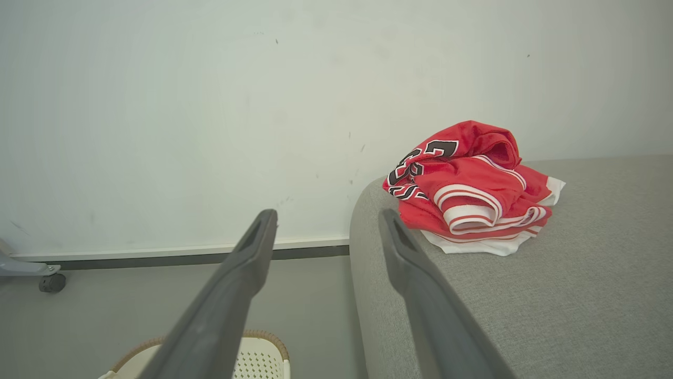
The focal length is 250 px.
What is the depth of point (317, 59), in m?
0.55
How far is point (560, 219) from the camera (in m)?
0.32
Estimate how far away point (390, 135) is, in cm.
63.1
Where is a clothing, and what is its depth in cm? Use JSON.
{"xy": [477, 199], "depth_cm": 27.4}
